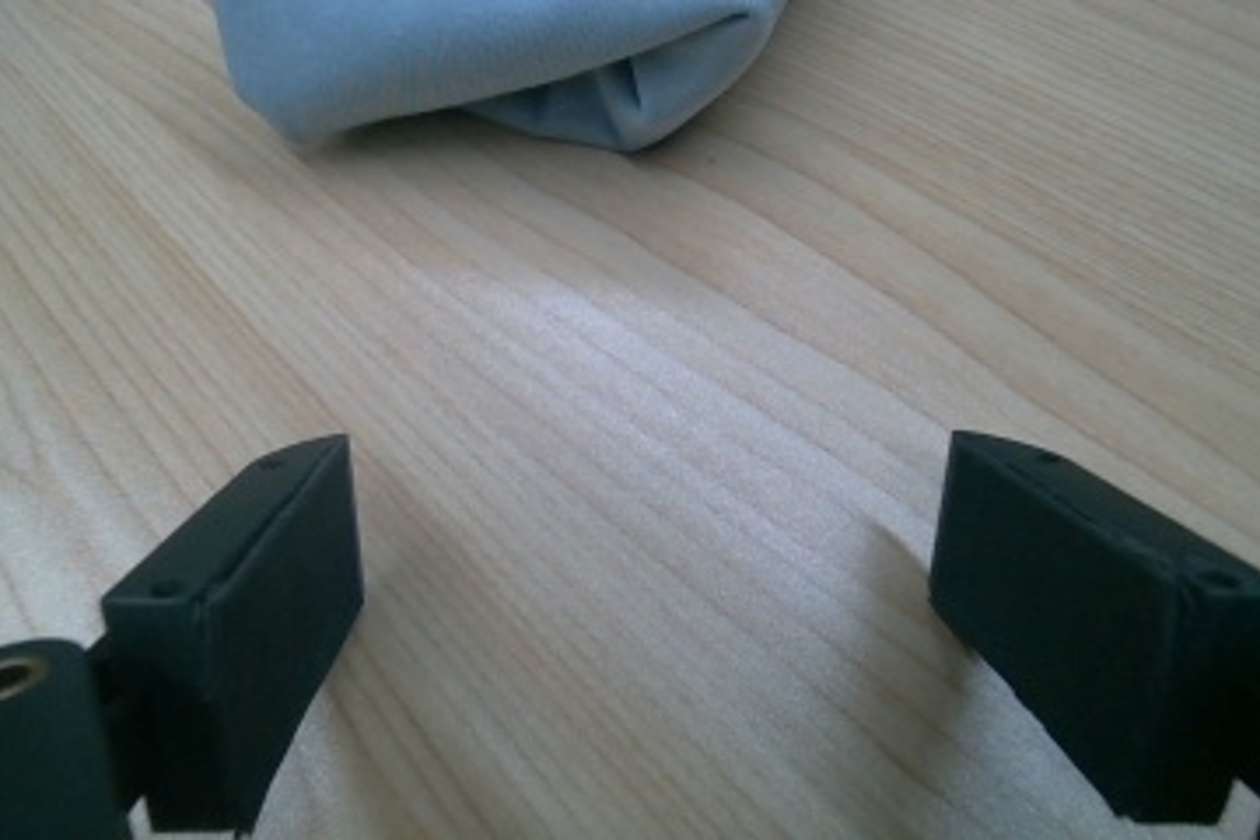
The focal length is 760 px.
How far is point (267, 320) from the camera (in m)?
0.123
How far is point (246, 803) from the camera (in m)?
0.063
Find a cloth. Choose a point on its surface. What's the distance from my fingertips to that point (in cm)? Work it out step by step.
Where the fingertips would meet: at (636, 464), depth ~ 11.2 cm
Cloth: at (505, 57), depth ~ 11.6 cm
Forward = object depth - fingertip depth = 11.6 - 11.2 = 0.4 cm
Right of the fingertips ~ -2.0 cm
Down from the fingertips ~ -6.2 cm
Straight-line distance = sqrt(forward**2 + right**2 + down**2) = sqrt(0.4**2 + (-2.0)**2 + (-6.2)**2) = 6.5 cm
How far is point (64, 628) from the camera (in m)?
0.098
